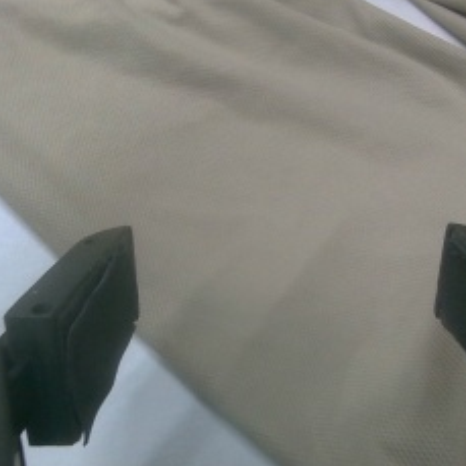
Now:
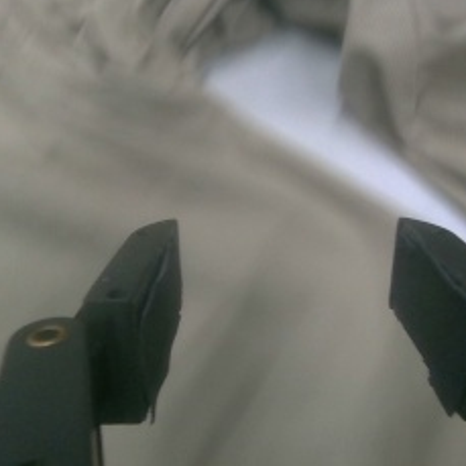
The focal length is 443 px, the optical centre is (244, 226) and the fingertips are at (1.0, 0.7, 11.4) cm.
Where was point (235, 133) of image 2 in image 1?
[353, 9]
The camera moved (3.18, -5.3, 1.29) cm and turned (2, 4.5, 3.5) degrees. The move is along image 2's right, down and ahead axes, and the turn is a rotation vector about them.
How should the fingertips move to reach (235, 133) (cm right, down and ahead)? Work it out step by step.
In image 1: (353, 9)
Lens distortion: small
Without the rotation = (353, 9) rotated by (-2, -4.5, -3.5) degrees = (303, 26)
Disparity in y = 26 - 133 = -107 px
Pixels from centre = 26 - 226 = -200 px
Depth = (focal length · move down - pixels from centre · move ahead) / disparity = (443 · (-5.3) - (-200) · 1.29) / (-107) = (-2347.9 - (-258)) / (-107) = -2089.9 / (-107) = 19.5 cm
Right of the camera = (x - centre x) · depth / focal length = (235 - 244) · 19.5 / 443 = -0.4 cm
Down from the camera = (y - centre y) · depth / focal length = (133 - 226) · 19.5 / 443 = -4.1 cm
From the fingertips = (right, down, depth) - fingertips = (-0.4, -4.1, 19.5) - (1.0, 0.7, 11.4) = (-1.4, -4.8, 8.1) cm
If I closed now, would that point be between the fingertips? no
